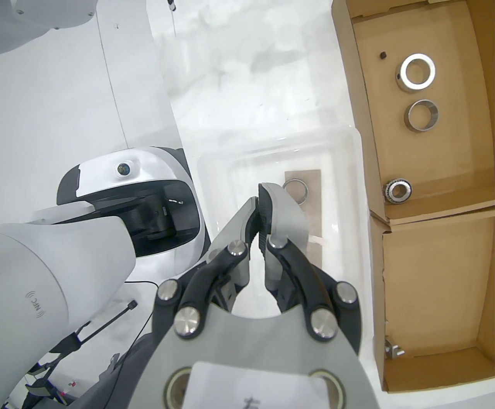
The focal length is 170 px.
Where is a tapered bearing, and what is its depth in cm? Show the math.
Position in the image: (398, 191)
Edge pixels: (398, 178), (398, 204)
Span in pixels = 204 - 178 = 26 px
Real span ≈ 4.2 cm
Depth = focal length · real span / span in pixels = 170 · 4.2 / 26 = 27.5 cm
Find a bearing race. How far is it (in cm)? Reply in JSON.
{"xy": [423, 115], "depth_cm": 26.2}
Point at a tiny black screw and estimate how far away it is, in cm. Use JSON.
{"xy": [383, 55], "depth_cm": 25.1}
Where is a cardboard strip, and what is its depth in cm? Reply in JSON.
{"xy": [314, 232], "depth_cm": 32.4}
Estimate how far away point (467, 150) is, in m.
0.26
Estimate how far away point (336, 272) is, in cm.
33.4
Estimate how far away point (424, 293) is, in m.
0.32
